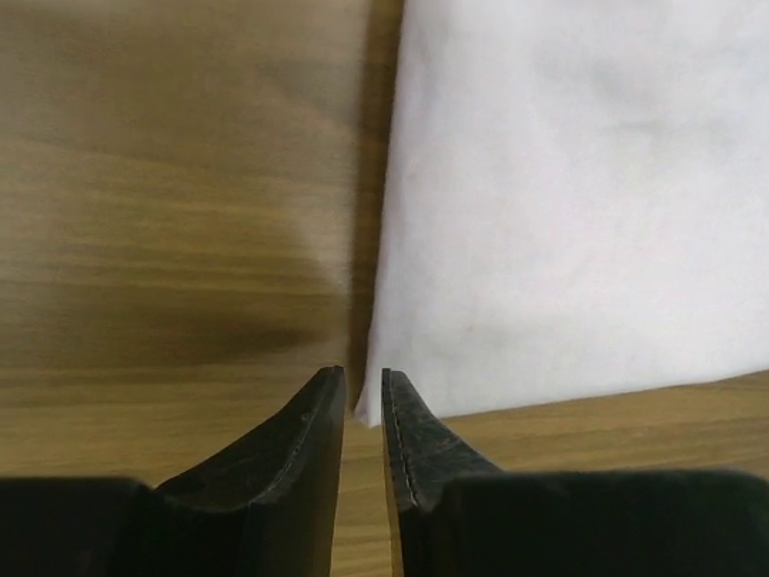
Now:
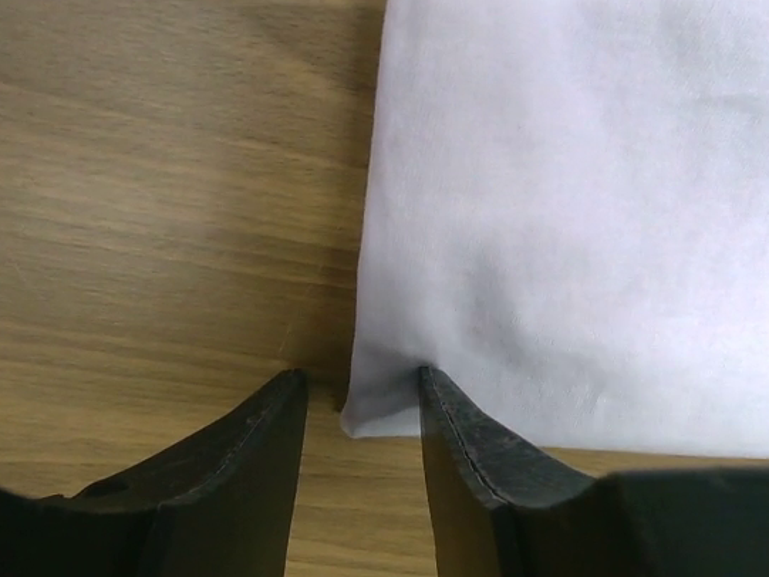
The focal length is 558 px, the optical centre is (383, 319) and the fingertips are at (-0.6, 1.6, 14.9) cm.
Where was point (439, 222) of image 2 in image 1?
[445, 237]
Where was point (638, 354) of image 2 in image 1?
[585, 320]
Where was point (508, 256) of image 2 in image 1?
[493, 256]
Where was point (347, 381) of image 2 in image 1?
[362, 379]
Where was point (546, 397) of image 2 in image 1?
[524, 365]
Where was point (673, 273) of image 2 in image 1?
[607, 254]
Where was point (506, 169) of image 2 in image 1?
[493, 190]
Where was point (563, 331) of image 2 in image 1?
[533, 309]
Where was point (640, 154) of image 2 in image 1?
[581, 168]
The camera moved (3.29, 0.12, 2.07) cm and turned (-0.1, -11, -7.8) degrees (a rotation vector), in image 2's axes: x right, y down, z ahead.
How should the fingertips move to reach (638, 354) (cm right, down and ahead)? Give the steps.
Match in image 1: (585, 320)
Lens distortion: small
Without the rotation = (585, 320) rotated by (0.1, 11, 7.8) degrees = (714, 357)
Shift in x = 714 - 638 = 76 px
Pixels from centre = 714 - 383 = 331 px
Depth = (focal length × move right - pixels from centre × move ahead) / shift = (558 × 3.29 - 331 × 2.07) / 76 = (1835.82 - 685.17) / 76 = 1150.65 / 76 = 15.1 cm
Right of the camera = (x - centre x) × depth / focal length = (638 - 383) × 15.1 / 558 = 6.9 cm
Down from the camera = (y - centre y) × depth / focal length = (354 - 319) × 15.1 / 558 = 0.9 cm
From the fingertips = (right, down, depth) - fingertips = (6.9, 0.9, 15.1) - (-0.6, 1.6, 14.9) = (7.5, -0.7, 0.2) cm
If I closed now, would that point be between the fingertips? no
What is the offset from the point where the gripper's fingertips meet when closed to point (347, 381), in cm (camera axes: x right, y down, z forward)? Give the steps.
Match in image 1: (362, 379)
Lens distortion: small
Without the rotation = (362, 379) rotated by (0.1, 11, 7.8) degrees = (461, 383)
Shift in x = 461 - 347 = 114 px
Pixels from centre = 461 - 383 = 78 px
Depth = (focal length × move right - pixels from centre × move ahead) / shift = (558 × 3.29 - 78 × 2.07) / 114 = (1835.82 - 161.46) / 114 = 1674.36 / 114 = 14.7 cm
Right of the camera = (x - centre x) × depth / focal length = (347 - 383) × 14.7 / 558 = -0.9 cm
Down from the camera = (y - centre y) × depth / focal length = (381 - 319) × 14.7 / 558 = 1.6 cm
From the fingertips = (right, down, depth) - fingertips = (-0.9, 1.6, 14.7) - (-0.6, 1.6, 14.9) = (-0.3, 0.0, -0.2) cm
If I closed now, would that point be between the fingertips? yes
